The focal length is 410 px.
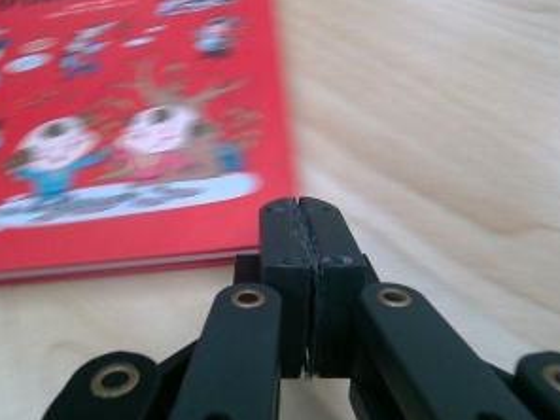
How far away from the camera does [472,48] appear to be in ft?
0.55

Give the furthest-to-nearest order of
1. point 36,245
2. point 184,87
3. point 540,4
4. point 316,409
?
1. point 540,4
2. point 184,87
3. point 36,245
4. point 316,409

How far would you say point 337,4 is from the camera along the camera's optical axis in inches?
7.60

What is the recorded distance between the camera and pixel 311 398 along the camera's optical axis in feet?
0.34

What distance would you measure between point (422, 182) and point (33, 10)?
0.657ft

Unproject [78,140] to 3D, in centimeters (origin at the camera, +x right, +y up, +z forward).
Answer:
(-7.0, 2.4, 13.9)

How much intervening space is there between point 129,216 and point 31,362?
0.05 meters

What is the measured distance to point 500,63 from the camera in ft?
0.53

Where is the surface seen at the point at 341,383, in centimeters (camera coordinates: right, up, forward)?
(1.5, -4.4, 10.4)

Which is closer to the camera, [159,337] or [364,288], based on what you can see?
[364,288]

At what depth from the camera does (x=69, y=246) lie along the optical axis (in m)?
0.12

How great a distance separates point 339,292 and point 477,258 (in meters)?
0.07

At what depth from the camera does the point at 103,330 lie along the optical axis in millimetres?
117

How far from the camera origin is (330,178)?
0.14 metres

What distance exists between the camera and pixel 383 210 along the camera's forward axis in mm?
132

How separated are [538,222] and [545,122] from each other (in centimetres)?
4.2

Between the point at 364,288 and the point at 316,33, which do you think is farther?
the point at 316,33

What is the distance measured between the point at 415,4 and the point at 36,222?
179 millimetres

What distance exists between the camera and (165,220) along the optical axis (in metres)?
0.12

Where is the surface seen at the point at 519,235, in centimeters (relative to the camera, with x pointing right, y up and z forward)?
(7.0, -0.8, 12.4)

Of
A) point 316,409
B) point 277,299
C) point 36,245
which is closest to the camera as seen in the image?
point 277,299

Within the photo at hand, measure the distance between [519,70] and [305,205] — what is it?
11.8cm

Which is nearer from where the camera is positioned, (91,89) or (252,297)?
(252,297)
